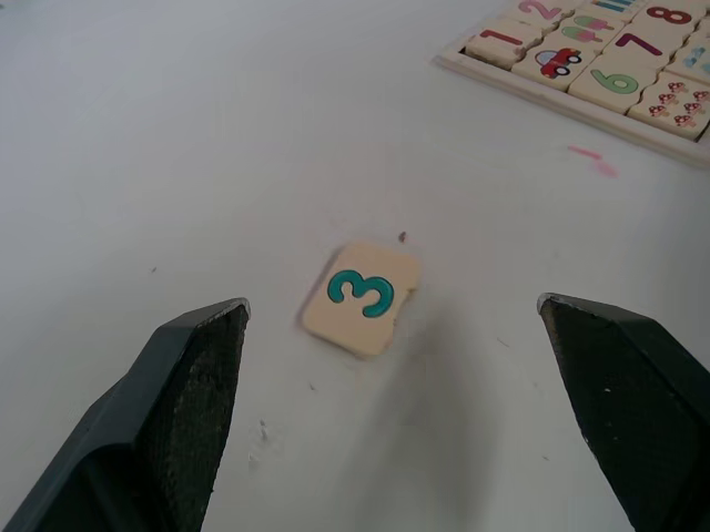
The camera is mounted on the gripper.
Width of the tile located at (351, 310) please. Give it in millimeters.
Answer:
Probably around 26 millimeters.
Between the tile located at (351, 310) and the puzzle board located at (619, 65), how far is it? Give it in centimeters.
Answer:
Best guess: 17.5 centimeters.
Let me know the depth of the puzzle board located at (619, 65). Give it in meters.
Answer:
It's 0.198 meters away.
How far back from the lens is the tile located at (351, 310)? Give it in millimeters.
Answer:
The depth is 131 millimeters.
